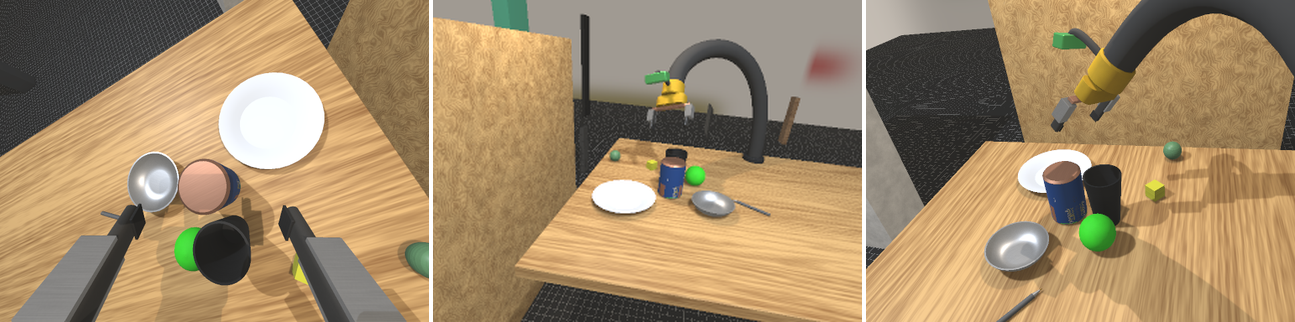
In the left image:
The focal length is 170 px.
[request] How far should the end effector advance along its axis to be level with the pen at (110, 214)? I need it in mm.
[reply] The forward offset of the pen at (110, 214) from the gripper's fingertips along the gripper's pointing direction is 189 mm.
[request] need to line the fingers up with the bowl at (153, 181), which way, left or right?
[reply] For alignment with the bowl at (153, 181), the direction of travel is left.
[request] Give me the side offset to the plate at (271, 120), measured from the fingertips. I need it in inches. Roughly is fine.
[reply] The arm's lateral step to align the jaws with the plate at (271, 120) is 4 in right.
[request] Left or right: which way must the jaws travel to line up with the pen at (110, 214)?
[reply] The pen at (110, 214) lies to the gripper's left.
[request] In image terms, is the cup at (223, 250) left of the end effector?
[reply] No.
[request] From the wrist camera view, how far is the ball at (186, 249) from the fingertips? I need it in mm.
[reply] Measured at the fingertips, my distance to the ball at (186, 249) is 171 mm.
